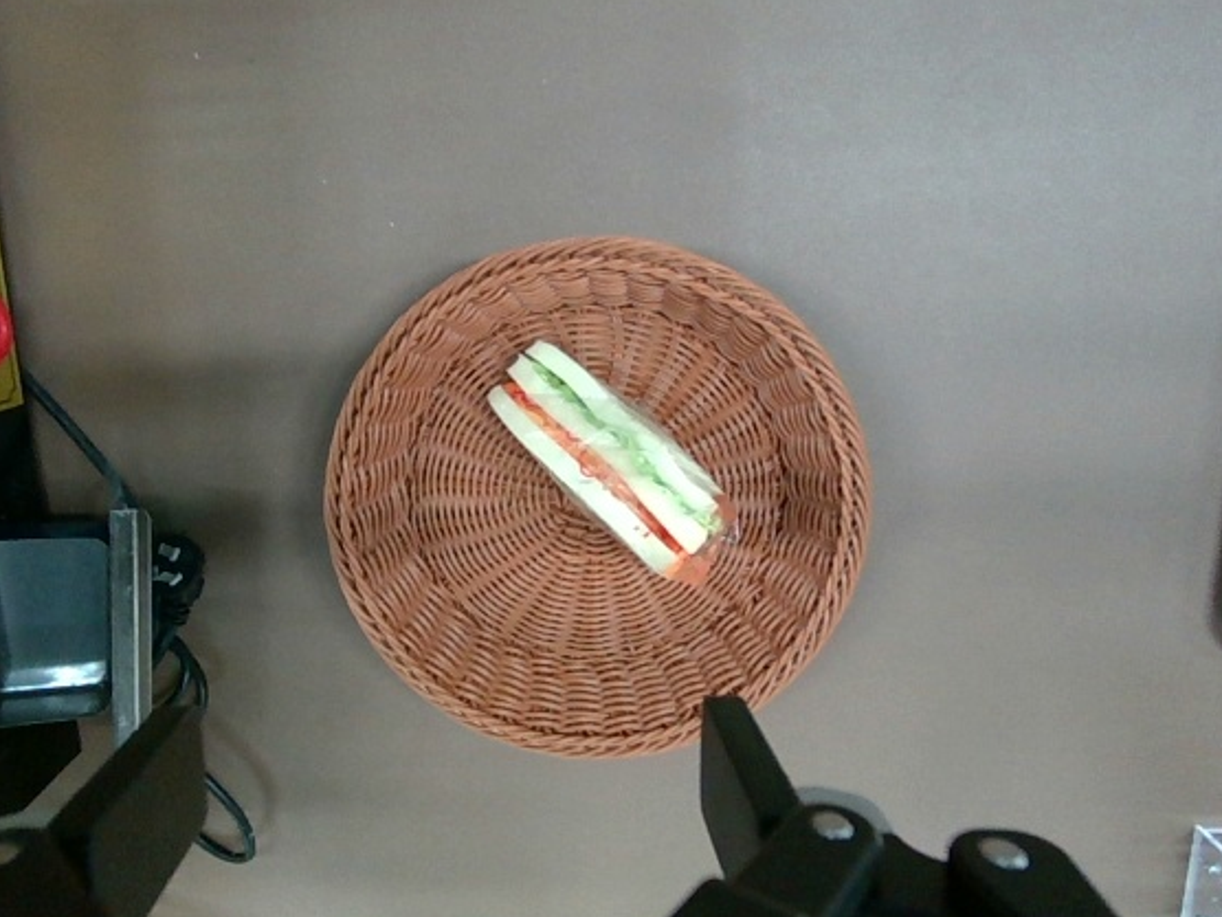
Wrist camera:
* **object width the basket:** 29.2 cm
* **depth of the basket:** 51.5 cm
